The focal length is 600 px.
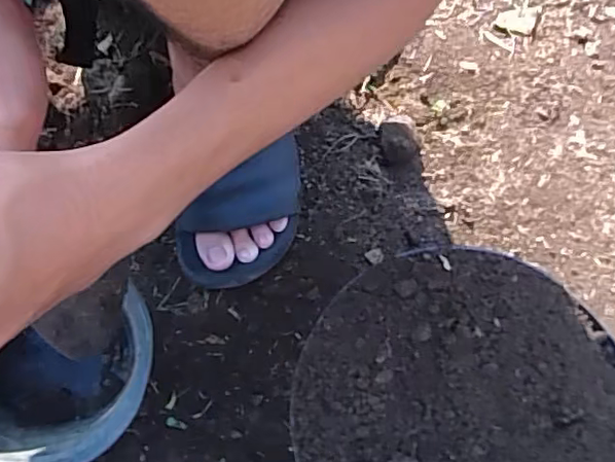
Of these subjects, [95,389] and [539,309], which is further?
[95,389]

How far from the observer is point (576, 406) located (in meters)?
0.33

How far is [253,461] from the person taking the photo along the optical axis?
494 millimetres

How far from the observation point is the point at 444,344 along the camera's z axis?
0.35 meters

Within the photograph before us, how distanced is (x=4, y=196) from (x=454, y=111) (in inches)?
19.01

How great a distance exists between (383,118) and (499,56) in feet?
0.46

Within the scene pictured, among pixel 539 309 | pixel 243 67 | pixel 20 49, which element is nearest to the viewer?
pixel 243 67

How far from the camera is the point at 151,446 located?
50.1 cm

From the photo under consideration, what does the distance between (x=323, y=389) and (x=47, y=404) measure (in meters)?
0.29

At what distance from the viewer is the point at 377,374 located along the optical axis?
34.8 cm

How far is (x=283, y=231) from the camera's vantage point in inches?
21.53

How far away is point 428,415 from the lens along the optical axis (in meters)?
0.33

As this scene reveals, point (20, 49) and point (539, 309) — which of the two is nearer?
point (20, 49)

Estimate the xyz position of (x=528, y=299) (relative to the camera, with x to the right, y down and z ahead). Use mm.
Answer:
(137, 44, 371)

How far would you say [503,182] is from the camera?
0.58 meters

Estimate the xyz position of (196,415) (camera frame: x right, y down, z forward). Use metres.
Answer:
(-0.098, 0.164, 0.509)

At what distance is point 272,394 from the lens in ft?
1.68

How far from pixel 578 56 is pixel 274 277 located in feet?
1.28

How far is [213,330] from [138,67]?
0.879 feet

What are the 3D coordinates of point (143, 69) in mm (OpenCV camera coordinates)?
(-160, -153, 600)

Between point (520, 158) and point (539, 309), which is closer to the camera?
point (539, 309)

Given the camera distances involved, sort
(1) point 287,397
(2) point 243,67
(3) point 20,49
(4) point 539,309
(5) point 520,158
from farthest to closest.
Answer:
(5) point 520,158, (1) point 287,397, (4) point 539,309, (3) point 20,49, (2) point 243,67

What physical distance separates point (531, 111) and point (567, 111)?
0.121ft
